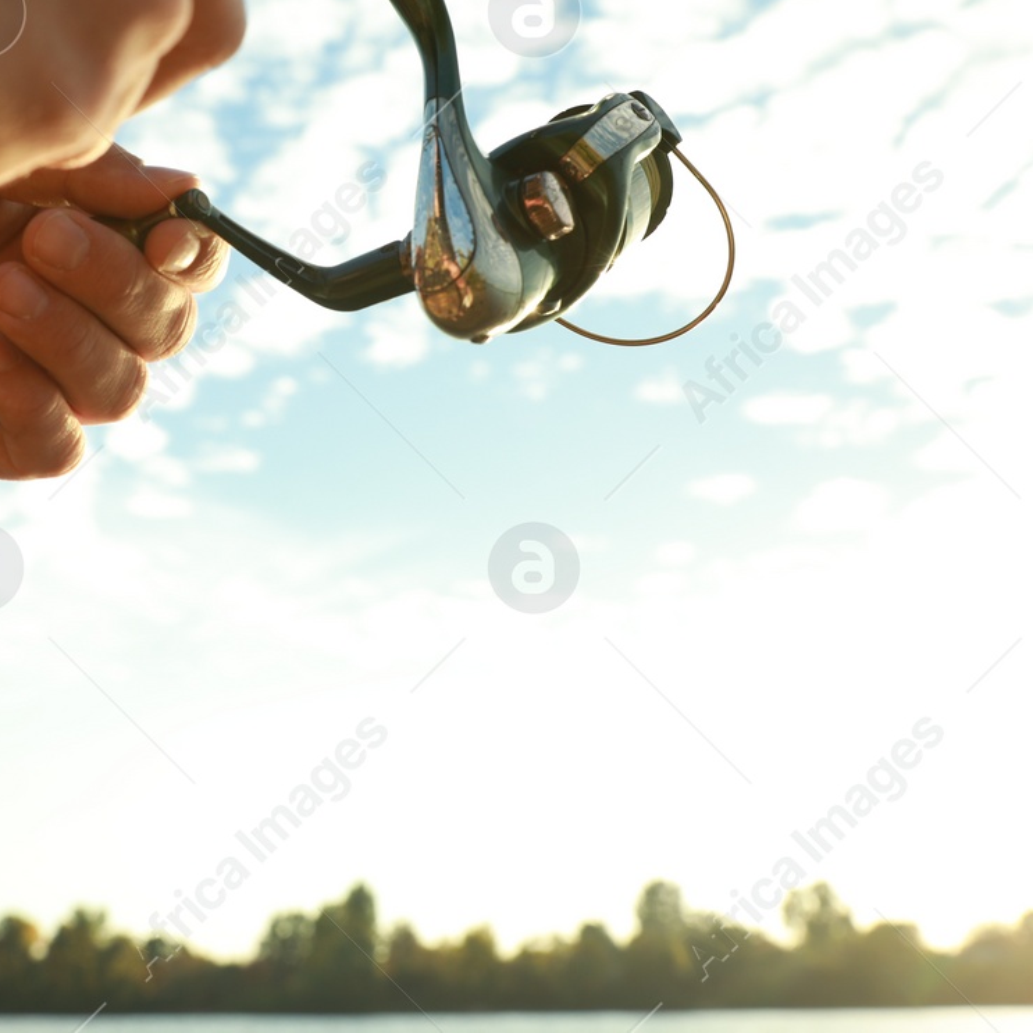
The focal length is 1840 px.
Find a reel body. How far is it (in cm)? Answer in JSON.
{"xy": [490, 198], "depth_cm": 41.5}
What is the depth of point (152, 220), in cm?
46.6
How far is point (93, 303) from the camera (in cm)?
46.7
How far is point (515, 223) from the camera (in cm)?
42.0
